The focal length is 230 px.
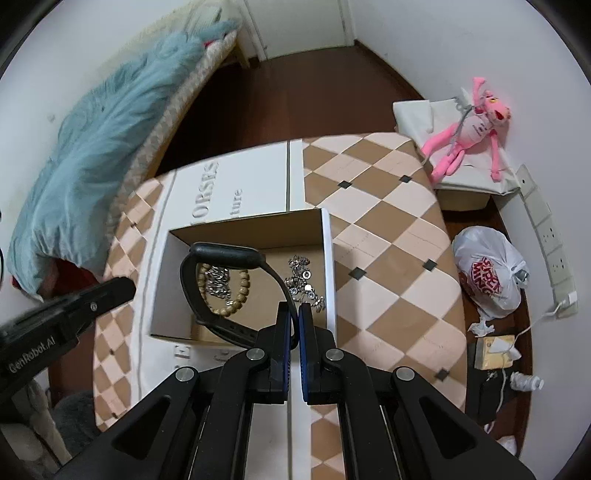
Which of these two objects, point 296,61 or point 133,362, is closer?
point 133,362

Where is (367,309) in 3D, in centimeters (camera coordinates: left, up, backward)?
(-7.4, -5.9, -21.7)

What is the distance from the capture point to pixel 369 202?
264mm

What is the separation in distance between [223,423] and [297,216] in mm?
180

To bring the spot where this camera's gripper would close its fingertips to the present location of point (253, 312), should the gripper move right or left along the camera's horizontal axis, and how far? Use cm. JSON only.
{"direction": "left", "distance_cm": 4.5}

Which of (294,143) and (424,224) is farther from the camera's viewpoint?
(294,143)

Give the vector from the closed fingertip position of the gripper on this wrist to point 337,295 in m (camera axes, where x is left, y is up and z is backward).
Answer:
(-0.044, -0.009, -0.101)

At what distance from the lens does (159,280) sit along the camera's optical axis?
20.7 cm

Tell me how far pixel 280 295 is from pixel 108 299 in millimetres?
171

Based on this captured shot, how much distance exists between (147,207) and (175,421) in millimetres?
427

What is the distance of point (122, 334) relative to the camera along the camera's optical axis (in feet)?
0.88

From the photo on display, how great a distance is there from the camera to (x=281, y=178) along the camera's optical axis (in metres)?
0.31

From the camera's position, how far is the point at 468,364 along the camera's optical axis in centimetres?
45.6

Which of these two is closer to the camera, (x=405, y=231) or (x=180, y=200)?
(x=405, y=231)

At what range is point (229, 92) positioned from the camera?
140.7 centimetres

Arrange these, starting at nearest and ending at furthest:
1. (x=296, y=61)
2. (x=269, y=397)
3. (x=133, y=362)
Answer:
1. (x=269, y=397)
2. (x=133, y=362)
3. (x=296, y=61)

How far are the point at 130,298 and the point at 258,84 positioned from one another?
1.78 m

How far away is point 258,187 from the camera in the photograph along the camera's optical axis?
1.028 ft

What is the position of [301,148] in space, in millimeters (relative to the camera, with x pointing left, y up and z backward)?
(-13, 159, -327)

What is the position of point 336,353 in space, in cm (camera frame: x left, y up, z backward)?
(-1.6, -3.9, -7.9)

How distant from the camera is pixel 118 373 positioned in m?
0.24

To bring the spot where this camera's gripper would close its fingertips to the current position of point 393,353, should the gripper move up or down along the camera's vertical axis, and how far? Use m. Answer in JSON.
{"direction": "down", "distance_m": 0.064}

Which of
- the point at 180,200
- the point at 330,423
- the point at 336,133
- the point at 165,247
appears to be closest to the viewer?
the point at 330,423

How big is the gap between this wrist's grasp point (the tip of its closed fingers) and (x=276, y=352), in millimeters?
49

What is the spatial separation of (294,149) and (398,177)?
0.16 m

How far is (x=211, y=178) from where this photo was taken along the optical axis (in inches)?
13.62

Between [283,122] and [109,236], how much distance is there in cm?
99.6
